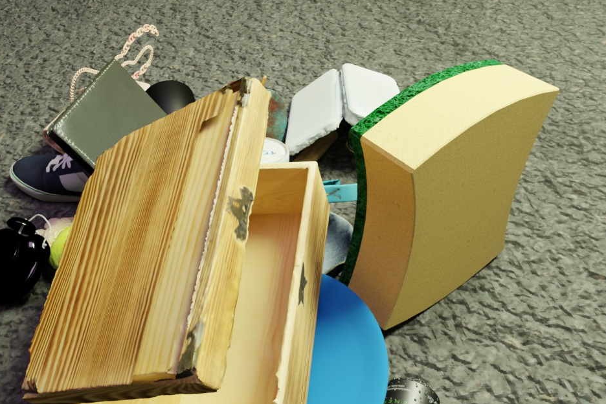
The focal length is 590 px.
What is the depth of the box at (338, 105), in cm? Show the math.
Edge pixels: (284, 140), (397, 84)
Physical size ≈ 18.3 cm
Apparent size = sqrt((397 - 284)^2 + (140 - 84)^2) = 126 px
Distance from the camera = focal length * physical size / apparent size = 590 * 18.3 / 126 = 85.7 cm
